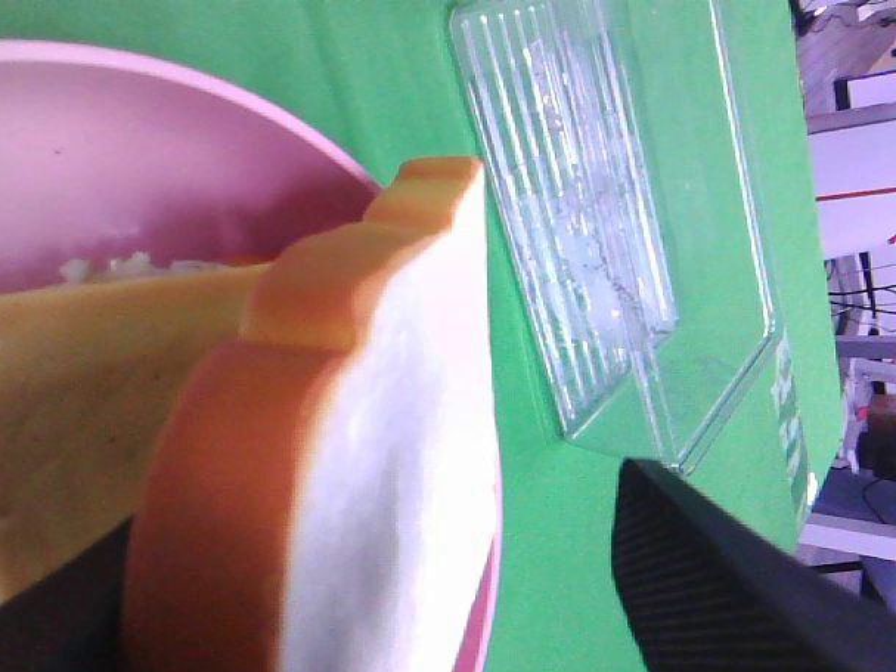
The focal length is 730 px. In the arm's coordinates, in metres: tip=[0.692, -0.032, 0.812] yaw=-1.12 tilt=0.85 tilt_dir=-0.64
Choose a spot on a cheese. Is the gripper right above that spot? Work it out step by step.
Cheese: pixel (67, 372)
Where the gripper would land: (179, 447)
Error right in the image ≈ -0.038 m
Error up in the image ≈ 0.022 m
Image right, in the arm's axes = (cos(yaw), sin(yaw)) = (cos(-1.12), sin(-1.12)) = (0.436, -0.900)
Image up, in the arm's axes = (-sin(yaw), cos(yaw)) = (0.900, 0.436)
Move = error right · image right + error up · image up = -0.038 · (0.436, -0.900) + 0.022 · (0.900, 0.436) = (0.003, 0.044) m
New position = tip + move = (0.692, -0.032) + (0.003, 0.044) = (0.695, 0.012) m
Distance to move = √(0.003² + 0.044²) = 0.044 m
Lined up (within 0.02 m)? 0.044 ≥ 0.02, so no
